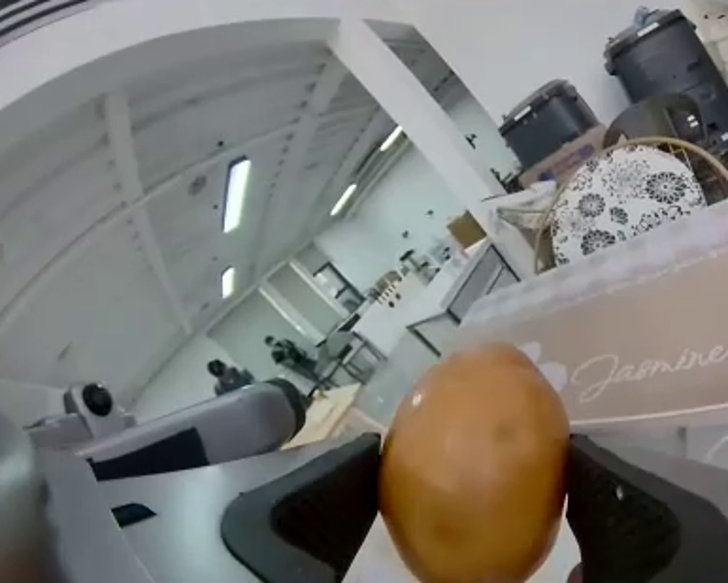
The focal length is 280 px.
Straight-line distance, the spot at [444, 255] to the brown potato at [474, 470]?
about 5528 millimeters

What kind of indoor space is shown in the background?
A large workshop or lab-like room

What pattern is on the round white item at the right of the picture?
Black floral pattern

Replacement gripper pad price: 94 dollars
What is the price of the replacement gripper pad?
94 dollars

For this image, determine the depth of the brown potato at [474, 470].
about 58 millimeters

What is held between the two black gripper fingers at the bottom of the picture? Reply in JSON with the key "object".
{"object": "smooth, rounded orange-brown item"}

